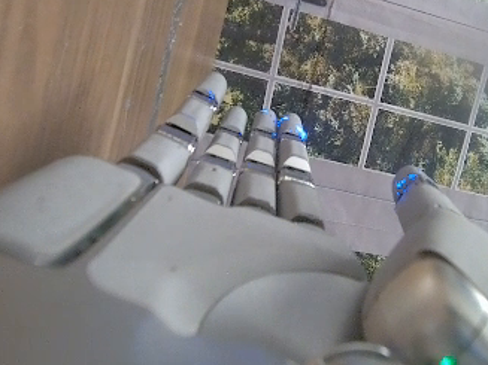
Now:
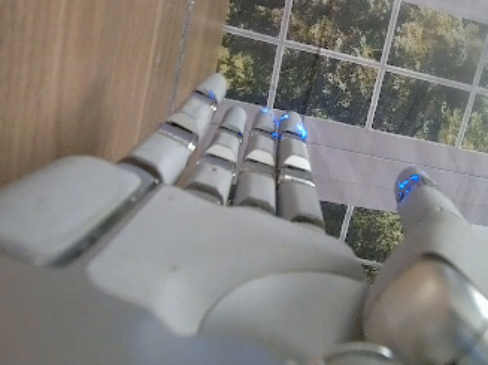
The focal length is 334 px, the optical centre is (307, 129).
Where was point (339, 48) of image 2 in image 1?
[331, 85]
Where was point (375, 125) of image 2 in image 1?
[368, 164]
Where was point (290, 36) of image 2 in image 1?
[281, 72]
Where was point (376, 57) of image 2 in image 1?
[370, 94]
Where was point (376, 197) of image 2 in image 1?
[370, 239]
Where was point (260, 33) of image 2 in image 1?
[251, 68]
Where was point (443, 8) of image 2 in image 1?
[438, 47]
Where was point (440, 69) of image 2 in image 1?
[435, 107]
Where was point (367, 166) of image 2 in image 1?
[360, 206]
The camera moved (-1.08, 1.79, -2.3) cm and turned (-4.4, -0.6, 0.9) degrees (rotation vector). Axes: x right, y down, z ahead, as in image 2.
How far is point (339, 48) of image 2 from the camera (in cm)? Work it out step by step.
In image 1: (331, 85)
Lens distortion: small, but non-square pixels can throw off triangulation
Depth ~ 61.8 cm
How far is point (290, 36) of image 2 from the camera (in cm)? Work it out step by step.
In image 1: (281, 72)
Lens distortion: small, but non-square pixels can throw off triangulation
Depth ~ 60.5 cm
